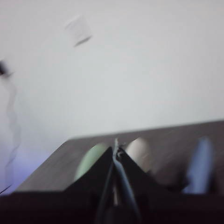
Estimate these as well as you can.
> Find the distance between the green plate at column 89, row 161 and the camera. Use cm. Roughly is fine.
58 centimeters
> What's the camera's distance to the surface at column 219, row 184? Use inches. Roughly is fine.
21 inches
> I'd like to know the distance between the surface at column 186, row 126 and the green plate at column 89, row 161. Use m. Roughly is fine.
0.44 meters
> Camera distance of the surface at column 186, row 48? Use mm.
692 millimeters
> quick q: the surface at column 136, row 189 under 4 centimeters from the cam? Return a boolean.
false
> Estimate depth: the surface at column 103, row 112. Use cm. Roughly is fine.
101 centimeters
